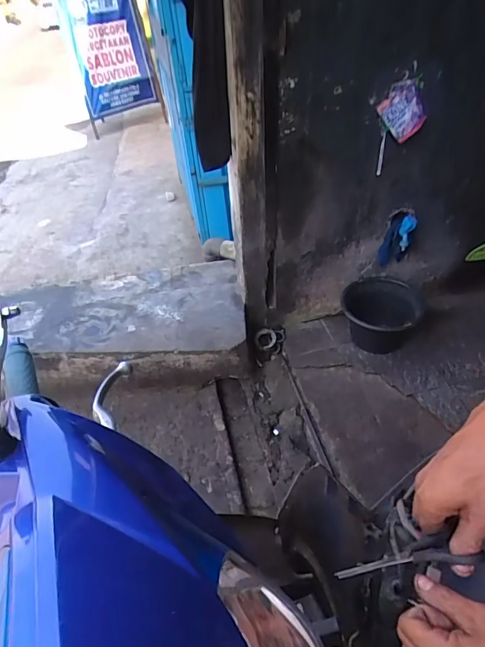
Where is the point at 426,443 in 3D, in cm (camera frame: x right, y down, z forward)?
(56.7, 36.8, 131.9)

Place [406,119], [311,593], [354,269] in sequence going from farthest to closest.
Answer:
[354,269] > [406,119] > [311,593]

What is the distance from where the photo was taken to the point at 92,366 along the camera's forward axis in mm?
1499

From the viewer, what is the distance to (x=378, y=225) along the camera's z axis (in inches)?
58.85

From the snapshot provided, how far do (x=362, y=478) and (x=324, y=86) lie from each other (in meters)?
1.11

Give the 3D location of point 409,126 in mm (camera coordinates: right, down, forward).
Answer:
(490, -577, 1265)

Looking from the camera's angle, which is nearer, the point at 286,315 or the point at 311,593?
the point at 311,593

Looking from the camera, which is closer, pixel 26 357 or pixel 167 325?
pixel 26 357

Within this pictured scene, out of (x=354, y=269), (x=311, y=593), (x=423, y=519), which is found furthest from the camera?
(x=354, y=269)

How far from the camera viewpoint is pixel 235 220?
1.46m

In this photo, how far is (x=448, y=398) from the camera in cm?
141.8

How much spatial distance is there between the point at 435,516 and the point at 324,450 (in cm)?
96.8

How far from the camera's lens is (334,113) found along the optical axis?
1.23 metres

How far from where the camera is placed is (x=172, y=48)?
187.1 cm

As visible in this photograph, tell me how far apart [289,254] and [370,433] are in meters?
0.65

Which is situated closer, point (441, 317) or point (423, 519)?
point (423, 519)

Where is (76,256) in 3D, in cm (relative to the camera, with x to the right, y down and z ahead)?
(-106.7, -42.9, 275.1)

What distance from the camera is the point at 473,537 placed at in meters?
0.39

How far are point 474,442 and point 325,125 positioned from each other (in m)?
1.08

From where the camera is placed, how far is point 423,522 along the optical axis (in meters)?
0.43

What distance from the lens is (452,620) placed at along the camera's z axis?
365 millimetres

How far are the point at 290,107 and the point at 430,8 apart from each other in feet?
1.58

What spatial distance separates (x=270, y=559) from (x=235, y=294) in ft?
3.93
